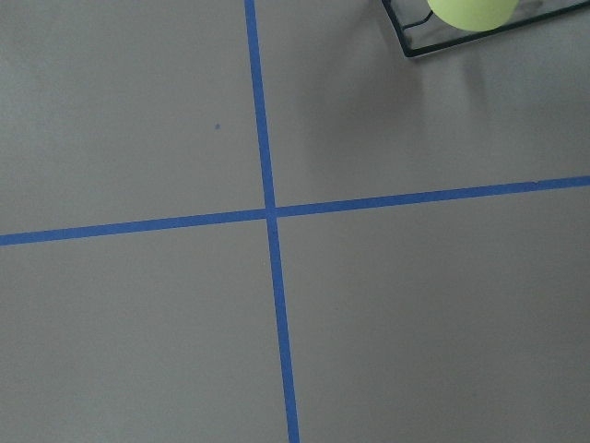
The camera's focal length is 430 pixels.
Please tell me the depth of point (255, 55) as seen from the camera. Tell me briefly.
That's 43.1 cm.
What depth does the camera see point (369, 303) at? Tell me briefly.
Approximately 41.6 cm.
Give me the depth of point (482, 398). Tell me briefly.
Close to 41.2 cm.
